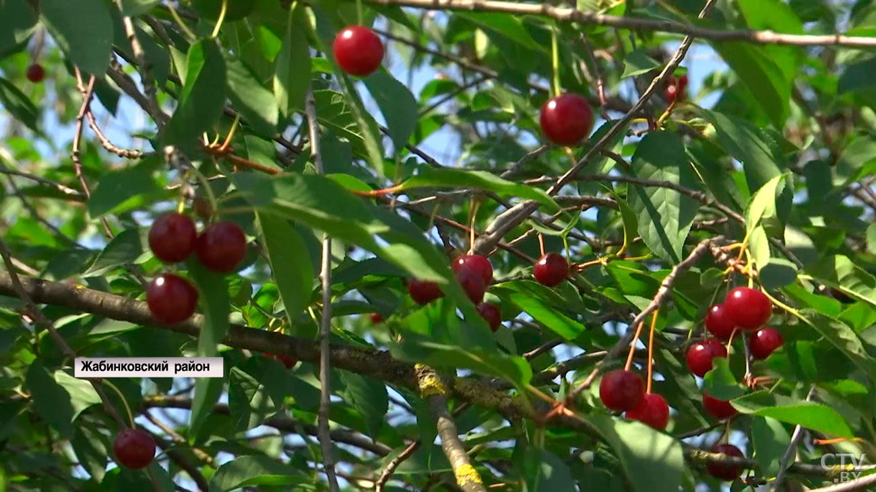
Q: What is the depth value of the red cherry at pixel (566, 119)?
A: 55.4 centimeters
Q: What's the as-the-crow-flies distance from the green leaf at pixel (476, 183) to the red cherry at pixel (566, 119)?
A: 5.1 centimeters
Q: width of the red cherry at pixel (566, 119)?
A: 1.9 centimeters
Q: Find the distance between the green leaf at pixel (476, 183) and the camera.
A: 52.5 centimeters
